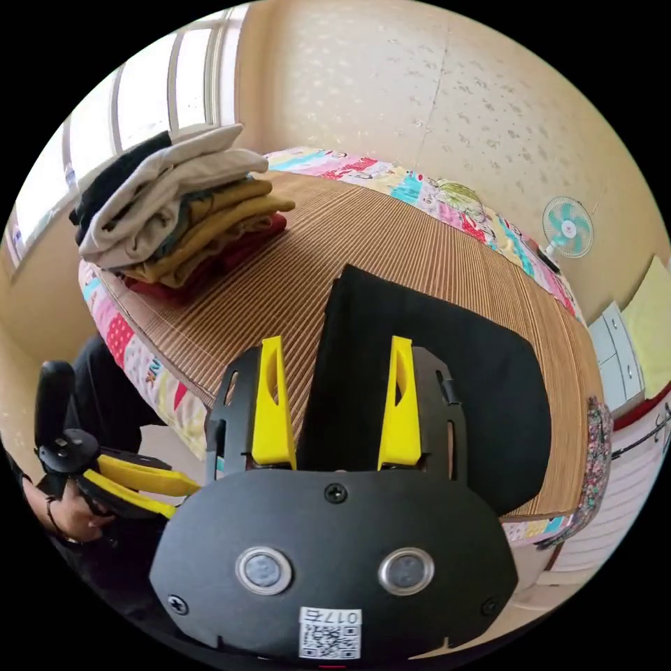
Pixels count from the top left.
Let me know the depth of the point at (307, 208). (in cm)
47 centimeters

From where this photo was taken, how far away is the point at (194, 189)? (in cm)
18 centimeters

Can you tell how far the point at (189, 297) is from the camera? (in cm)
28 centimeters

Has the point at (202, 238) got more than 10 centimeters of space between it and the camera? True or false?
true

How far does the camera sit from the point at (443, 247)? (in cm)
46 centimeters

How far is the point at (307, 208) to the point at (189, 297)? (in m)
0.39 meters

